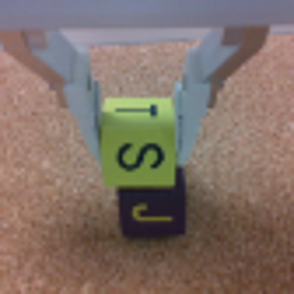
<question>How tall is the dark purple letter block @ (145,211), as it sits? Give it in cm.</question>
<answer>3.6 cm.</answer>
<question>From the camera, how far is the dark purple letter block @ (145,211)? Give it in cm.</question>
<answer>19.5 cm.</answer>
